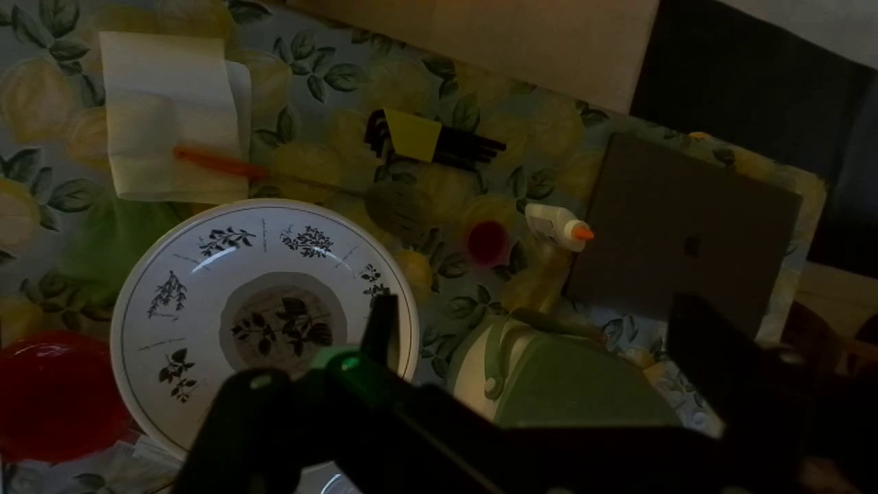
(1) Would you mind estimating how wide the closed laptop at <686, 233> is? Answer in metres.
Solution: 0.251 m
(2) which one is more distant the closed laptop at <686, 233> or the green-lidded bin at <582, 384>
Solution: Probably the closed laptop.
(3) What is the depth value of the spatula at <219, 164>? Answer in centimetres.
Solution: It's about 57.8 cm away.
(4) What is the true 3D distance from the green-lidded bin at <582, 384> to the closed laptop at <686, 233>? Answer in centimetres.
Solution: Best guess: 38.9 cm.
